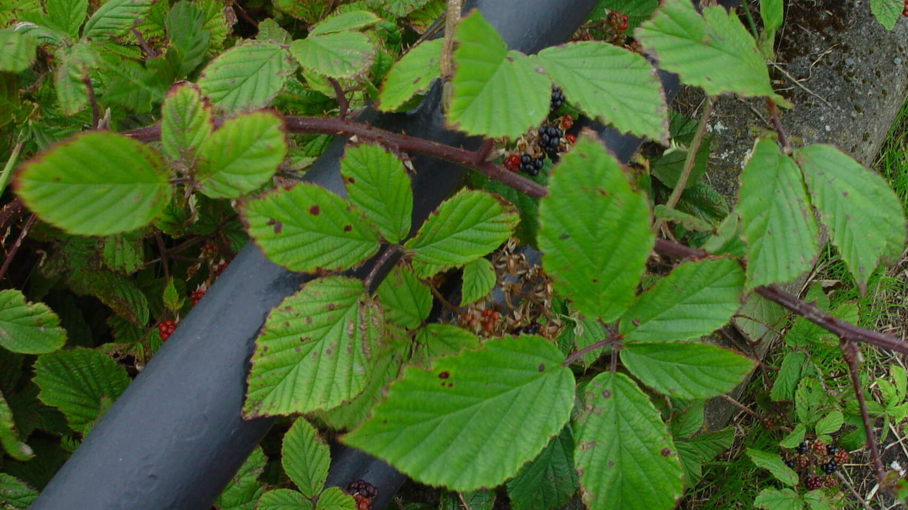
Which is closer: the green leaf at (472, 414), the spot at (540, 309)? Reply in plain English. The green leaf at (472, 414) is in front.
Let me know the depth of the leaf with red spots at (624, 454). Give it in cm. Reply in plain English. It's 36.6 centimetres away.
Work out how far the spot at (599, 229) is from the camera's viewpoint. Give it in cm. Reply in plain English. I'd estimate 35.8 centimetres.
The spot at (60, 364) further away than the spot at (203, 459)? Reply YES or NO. YES
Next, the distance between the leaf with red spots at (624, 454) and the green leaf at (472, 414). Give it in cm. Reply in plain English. 6.4 centimetres or so.
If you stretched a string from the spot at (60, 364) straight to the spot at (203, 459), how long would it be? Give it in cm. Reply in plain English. I'd say 20.9 centimetres.
